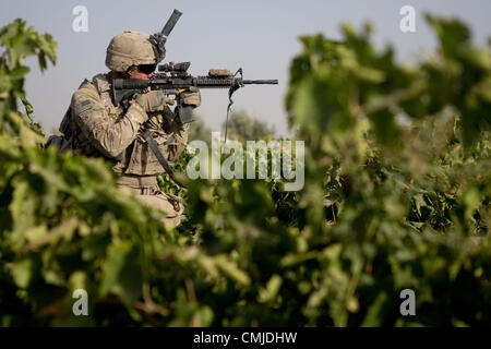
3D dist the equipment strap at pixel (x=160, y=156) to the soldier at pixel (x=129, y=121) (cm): 26.8
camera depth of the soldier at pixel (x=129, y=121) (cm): 352.4
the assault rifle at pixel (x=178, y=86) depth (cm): 381.4
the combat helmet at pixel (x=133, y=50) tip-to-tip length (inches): 10.8
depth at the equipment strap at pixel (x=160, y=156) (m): 3.698
